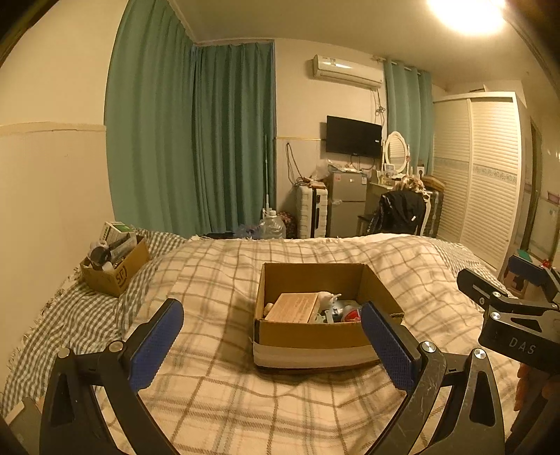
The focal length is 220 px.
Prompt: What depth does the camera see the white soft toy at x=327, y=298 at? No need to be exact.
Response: It's about 399 mm away.

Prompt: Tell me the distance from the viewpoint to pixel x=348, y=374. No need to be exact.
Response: Looks like 281 mm.

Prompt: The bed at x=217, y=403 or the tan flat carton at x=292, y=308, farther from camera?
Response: The tan flat carton, it's more distant.

